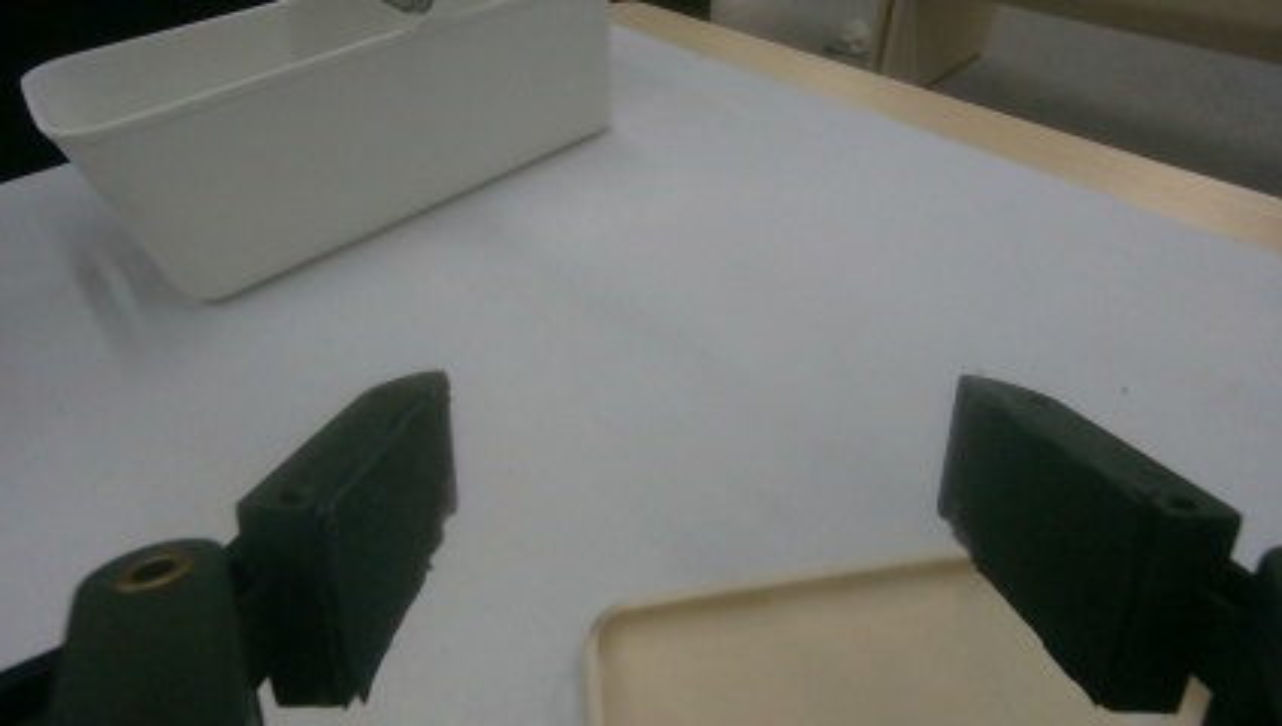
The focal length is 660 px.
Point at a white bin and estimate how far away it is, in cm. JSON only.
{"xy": [270, 128], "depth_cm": 29.0}
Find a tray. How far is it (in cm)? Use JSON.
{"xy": [896, 642], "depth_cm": 19.5}
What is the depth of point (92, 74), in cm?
33.2
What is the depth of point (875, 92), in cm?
48.4
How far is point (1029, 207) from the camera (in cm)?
33.9
